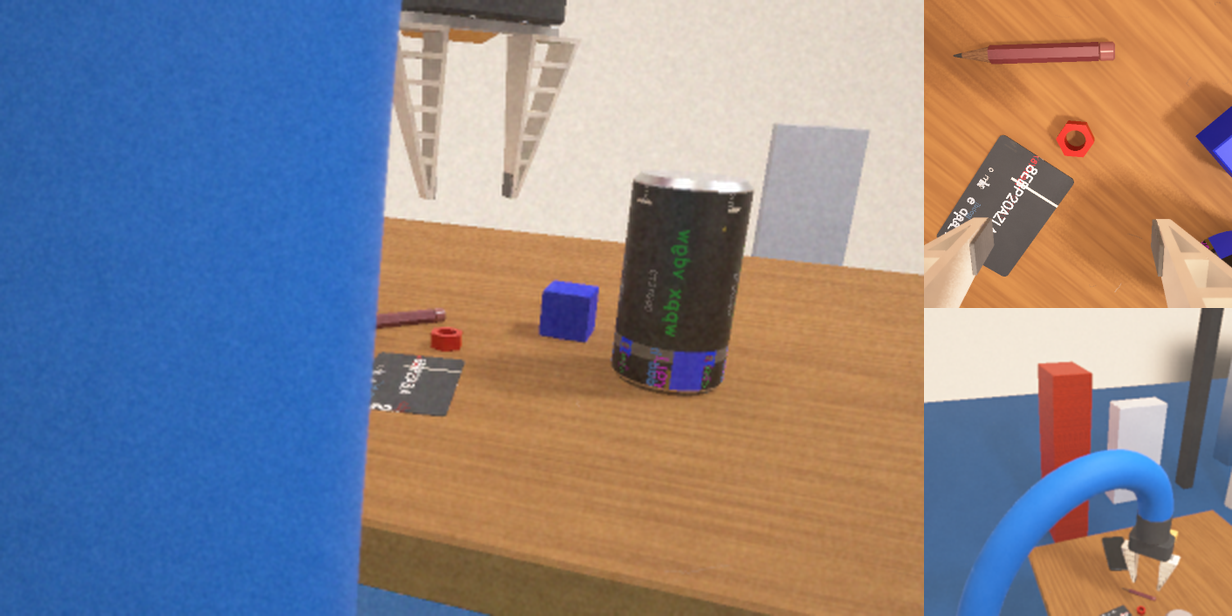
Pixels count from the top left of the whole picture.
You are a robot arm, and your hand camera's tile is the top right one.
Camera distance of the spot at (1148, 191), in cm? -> 20.4 cm
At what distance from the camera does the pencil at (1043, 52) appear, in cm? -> 17.5 cm
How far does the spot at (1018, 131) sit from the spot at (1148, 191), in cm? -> 8.9 cm
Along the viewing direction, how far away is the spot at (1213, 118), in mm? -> 188 mm
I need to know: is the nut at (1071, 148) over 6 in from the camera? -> yes
